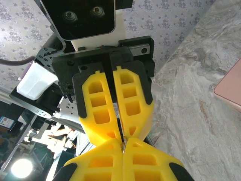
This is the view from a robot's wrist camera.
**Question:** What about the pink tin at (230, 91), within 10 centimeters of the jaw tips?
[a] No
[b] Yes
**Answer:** [a] No

